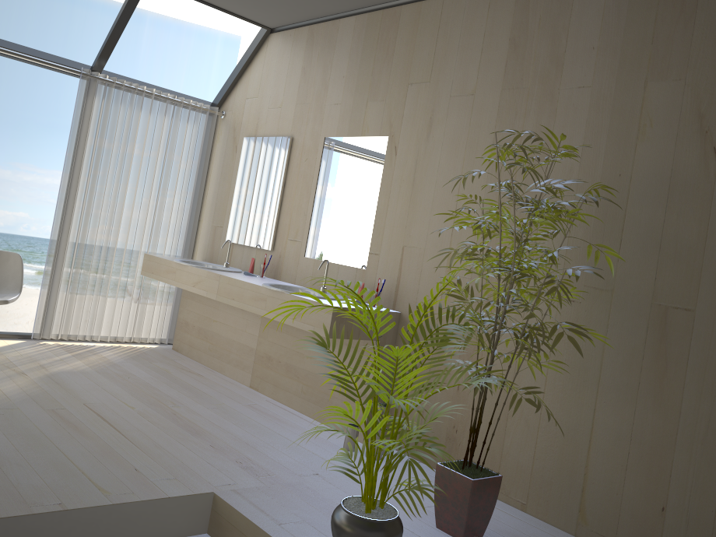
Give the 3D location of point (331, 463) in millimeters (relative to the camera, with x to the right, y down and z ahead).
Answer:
(-135, 994, 3609)

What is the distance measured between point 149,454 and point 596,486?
2034mm

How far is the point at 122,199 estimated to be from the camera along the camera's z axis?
543 cm

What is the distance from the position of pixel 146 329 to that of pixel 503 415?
333 cm

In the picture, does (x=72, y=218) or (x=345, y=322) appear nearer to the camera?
(x=345, y=322)

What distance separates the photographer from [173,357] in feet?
18.1

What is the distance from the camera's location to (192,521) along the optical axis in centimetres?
290

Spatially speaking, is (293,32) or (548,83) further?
(293,32)

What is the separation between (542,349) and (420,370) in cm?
121

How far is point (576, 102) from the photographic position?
340 cm

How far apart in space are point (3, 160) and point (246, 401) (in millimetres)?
11888

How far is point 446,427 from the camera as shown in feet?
12.5

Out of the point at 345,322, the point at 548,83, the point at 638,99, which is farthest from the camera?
the point at 345,322

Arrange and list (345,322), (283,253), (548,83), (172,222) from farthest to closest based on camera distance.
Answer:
(172,222), (283,253), (345,322), (548,83)

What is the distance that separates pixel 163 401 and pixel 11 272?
5.12ft

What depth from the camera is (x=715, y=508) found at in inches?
110

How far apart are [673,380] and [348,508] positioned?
1480mm

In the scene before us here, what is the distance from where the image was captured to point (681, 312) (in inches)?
116

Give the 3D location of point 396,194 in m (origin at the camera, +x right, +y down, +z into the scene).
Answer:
(0.24, -0.46, 4.26)

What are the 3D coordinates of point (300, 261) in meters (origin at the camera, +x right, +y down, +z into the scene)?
(-0.41, -0.05, 4.90)

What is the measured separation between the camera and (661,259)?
9.93 ft

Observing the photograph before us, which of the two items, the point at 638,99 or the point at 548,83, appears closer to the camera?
the point at 638,99

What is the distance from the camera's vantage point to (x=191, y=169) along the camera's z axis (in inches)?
230
